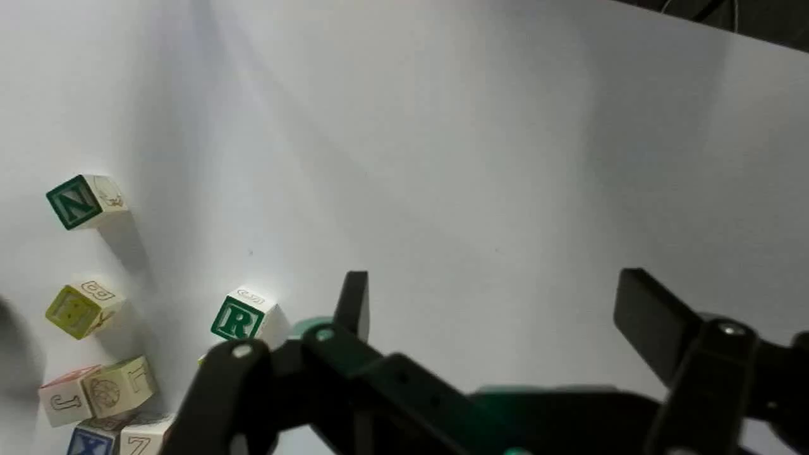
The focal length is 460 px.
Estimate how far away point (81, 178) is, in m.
0.313
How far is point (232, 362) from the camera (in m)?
0.103
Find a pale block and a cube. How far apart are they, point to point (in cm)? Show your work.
Pale block: pixel (119, 386), depth ≈ 32.8 cm
Cube: pixel (63, 397), depth ≈ 32.6 cm
Offset across the image ≈ 3.8 cm
Depth offset = 32.8 − 32.6 = 0.2 cm
Total distance = √(offset across the image² + depth offset²) = √(3.8² + 0.2²) = 3.8 cm
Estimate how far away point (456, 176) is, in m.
0.345
